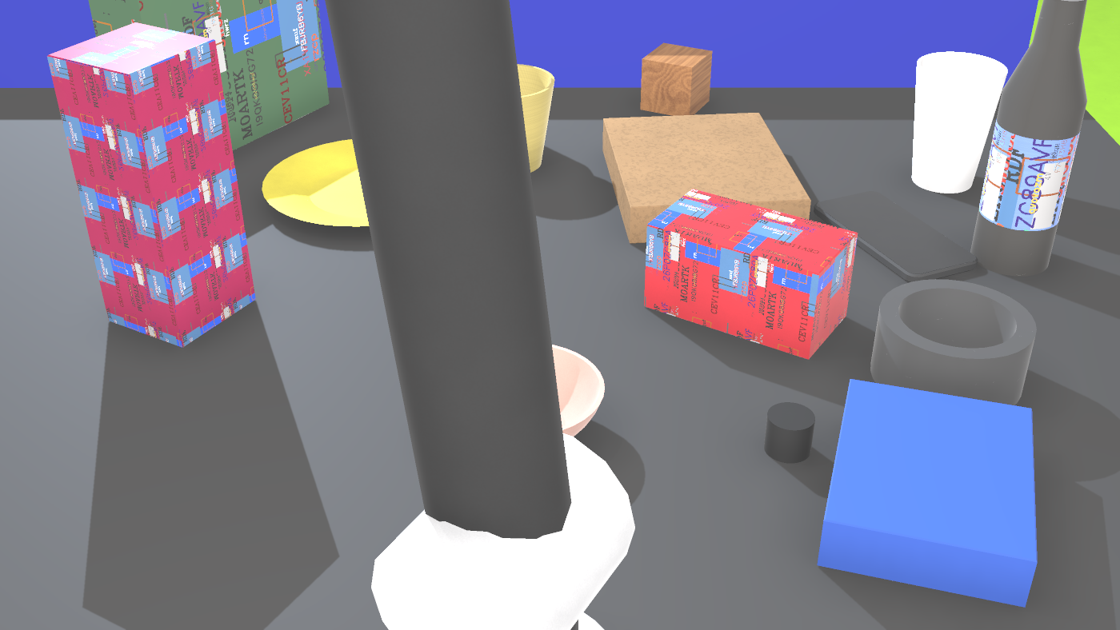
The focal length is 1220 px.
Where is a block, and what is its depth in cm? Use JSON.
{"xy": [675, 80], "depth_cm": 121.4}
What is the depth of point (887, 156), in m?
1.149
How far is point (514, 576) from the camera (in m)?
0.482
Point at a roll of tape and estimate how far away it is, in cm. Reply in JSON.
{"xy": [955, 326], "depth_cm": 86.0}
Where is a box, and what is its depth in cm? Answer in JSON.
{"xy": [698, 161], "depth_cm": 105.9}
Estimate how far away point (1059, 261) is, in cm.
97.7
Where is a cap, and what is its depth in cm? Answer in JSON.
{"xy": [789, 432], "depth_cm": 74.7}
